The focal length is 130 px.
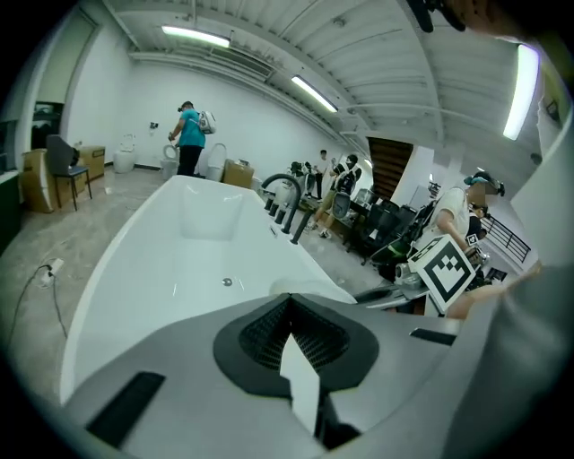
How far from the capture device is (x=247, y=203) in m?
1.079

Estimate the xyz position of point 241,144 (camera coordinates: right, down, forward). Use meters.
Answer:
(-1.130, -2.085, 2.908)

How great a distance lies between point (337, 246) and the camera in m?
2.378

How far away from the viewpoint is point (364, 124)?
2512mm

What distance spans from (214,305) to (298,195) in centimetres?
70.0

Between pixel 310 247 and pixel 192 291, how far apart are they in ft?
5.297

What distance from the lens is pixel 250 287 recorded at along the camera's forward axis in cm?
77.1

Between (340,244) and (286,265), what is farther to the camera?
(340,244)

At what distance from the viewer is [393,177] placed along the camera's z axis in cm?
341.8

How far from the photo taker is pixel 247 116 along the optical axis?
8.577ft

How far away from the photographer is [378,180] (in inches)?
159.21

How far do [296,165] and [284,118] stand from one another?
1.426 meters

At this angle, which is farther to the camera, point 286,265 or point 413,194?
point 413,194

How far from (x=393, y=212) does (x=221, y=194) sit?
228.6 centimetres

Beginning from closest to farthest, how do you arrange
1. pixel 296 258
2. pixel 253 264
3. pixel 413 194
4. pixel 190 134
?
pixel 296 258
pixel 253 264
pixel 190 134
pixel 413 194

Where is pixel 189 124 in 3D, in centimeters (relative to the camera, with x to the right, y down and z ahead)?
(-153.8, -166.1, 152.4)

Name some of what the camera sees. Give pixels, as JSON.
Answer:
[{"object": "tub", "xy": [125, 251]}]

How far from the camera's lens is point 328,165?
434.8 cm
